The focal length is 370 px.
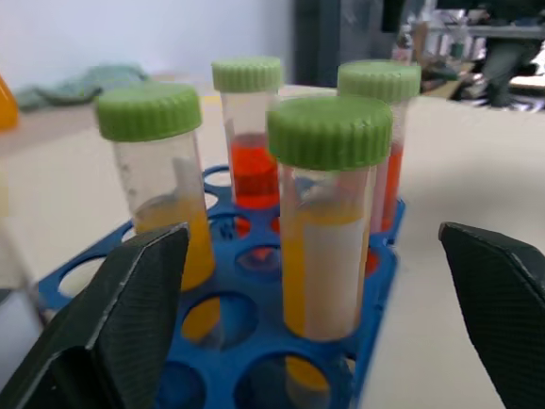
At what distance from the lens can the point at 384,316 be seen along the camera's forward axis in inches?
7.35

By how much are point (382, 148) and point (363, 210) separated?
0.02 metres

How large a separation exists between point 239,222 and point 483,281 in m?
0.13

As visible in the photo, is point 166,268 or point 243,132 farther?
point 243,132

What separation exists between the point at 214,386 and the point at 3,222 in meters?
0.26

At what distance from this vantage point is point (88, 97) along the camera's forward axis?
23.89 inches

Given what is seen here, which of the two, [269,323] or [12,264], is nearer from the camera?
[269,323]

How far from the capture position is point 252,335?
12.3 centimetres

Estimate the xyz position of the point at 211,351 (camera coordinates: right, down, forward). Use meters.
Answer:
(-0.019, 0.047, 0.118)

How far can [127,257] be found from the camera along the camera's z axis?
0.236 ft

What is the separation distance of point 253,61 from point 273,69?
1.2 centimetres

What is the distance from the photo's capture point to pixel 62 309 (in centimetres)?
6.3

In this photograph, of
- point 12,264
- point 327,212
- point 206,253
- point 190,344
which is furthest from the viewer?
point 12,264

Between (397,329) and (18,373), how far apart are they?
162 millimetres

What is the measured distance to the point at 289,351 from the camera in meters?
0.12

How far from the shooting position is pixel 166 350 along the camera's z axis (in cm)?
8.2

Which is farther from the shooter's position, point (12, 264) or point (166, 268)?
point (12, 264)

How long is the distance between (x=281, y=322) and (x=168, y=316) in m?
0.05

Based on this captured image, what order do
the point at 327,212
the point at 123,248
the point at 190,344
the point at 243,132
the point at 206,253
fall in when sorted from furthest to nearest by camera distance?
the point at 243,132 → the point at 206,253 → the point at 190,344 → the point at 327,212 → the point at 123,248

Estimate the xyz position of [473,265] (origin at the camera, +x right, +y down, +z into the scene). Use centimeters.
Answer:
(4.6, 1.4, 8.4)

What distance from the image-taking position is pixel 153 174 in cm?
12.3

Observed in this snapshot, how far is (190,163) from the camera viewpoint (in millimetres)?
131

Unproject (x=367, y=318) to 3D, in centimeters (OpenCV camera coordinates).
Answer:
(3.3, 4.0, 13.0)
